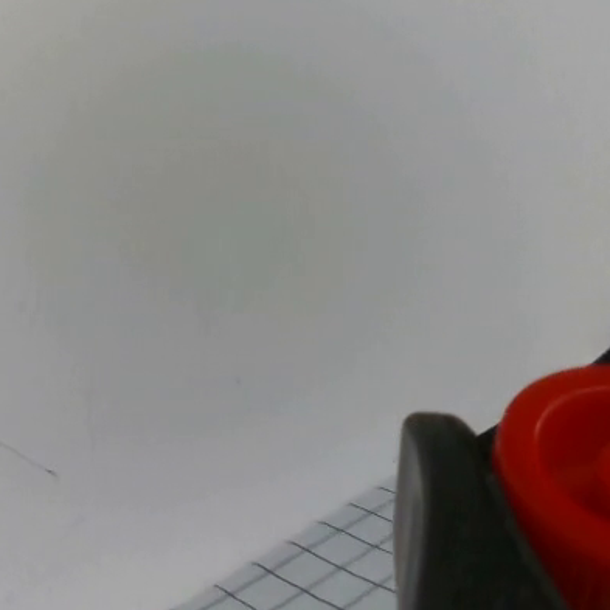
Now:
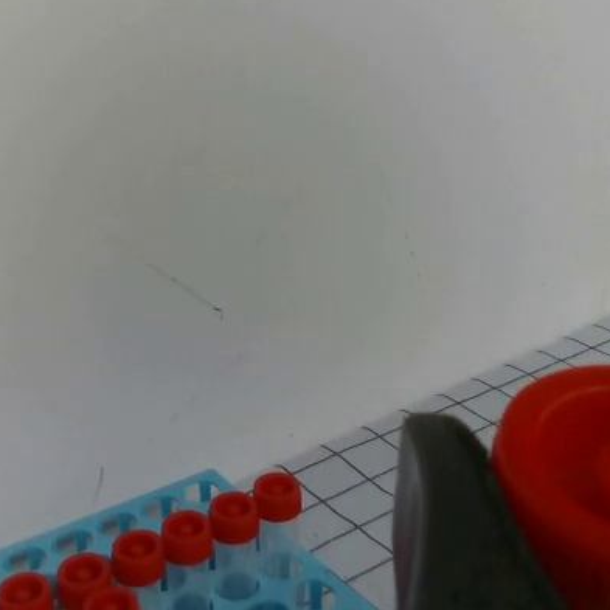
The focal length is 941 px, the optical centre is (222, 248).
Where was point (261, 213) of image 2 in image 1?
[86, 367]
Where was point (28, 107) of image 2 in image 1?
out of view
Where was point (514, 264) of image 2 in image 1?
[342, 402]
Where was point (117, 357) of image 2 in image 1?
out of view
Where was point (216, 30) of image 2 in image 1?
[31, 189]
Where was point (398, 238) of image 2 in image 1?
[227, 383]
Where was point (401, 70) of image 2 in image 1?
[217, 221]
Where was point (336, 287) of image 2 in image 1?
[168, 437]
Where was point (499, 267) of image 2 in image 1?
[327, 406]
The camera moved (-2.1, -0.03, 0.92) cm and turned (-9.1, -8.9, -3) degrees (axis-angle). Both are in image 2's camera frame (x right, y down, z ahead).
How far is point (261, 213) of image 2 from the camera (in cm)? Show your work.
Same point in image 1: (86, 367)
Lens distortion: small
Corrected for the turn = (86, 367) rotated by (9.1, 8.9, 3) degrees = (232, 213)
Shift in x = 232 - 261 = -29 px
Pixels from centre = 232 - 222 = 10 px
Depth = (focal length * move right - pixels from centre * move ahead) / shift = (941 * (-2.1) - 10 * 0.92) / (-29) = (-1976.1 - 9.2) / (-29) = -1985.3 / (-29) = 68.5 cm
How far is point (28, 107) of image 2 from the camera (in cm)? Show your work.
Same point in image 1: out of view, so can't triangulate
Estimated depth ≈ 57.0 cm
